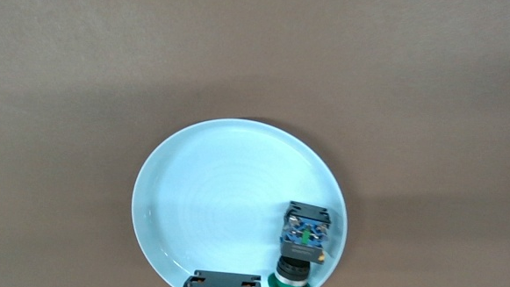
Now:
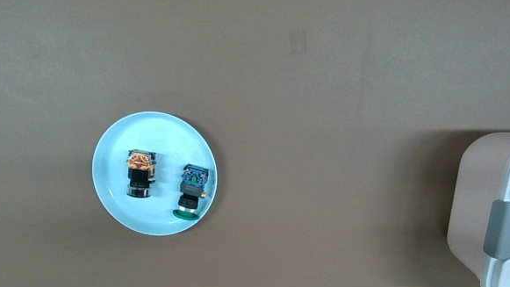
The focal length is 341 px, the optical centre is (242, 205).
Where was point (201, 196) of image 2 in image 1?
[318, 260]
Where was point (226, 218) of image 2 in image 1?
[354, 282]
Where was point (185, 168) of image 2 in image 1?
[290, 215]
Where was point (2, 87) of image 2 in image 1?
out of view
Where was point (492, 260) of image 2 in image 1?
out of view
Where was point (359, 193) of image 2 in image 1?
out of view
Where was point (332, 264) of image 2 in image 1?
out of view
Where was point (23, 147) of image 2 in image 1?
[26, 184]
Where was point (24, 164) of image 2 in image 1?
[32, 208]
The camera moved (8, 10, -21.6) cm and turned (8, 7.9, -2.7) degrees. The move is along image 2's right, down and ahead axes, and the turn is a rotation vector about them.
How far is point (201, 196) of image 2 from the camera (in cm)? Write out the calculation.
Same point in image 1: (318, 260)
Lens distortion: small
Corrected for the turn = (318, 260) rotated by (-8, -7.9, 2.7) degrees = (268, 311)
Parallax in y = 311 - 196 = 115 px
Pixels from centre = 311 - 205 = 106 px
Depth = (focal length * move down - pixels from centre * move ahead) / parallax = (341 * 10 - 106 * (-21.6)) / 115 = (3410 - (-2289.6)) / 115 = 5699.6 / 115 = 49.6 cm
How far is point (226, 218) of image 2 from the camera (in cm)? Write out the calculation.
Same point in image 1: (354, 282)
Lens distortion: small
Corrected for the turn = (354, 282) rotated by (-8, -7.9, 2.7) degrees = (303, 335)
Parallax in y = 335 - 218 = 117 px
Pixels from centre = 335 - 205 = 130 px
Depth = (focal length * move down - pixels from centre * move ahead) / parallax = (341 * 10 - 130 * (-21.6)) / 117 = (3410 - (-2808)) / 117 = 6218 / 117 = 53.1 cm
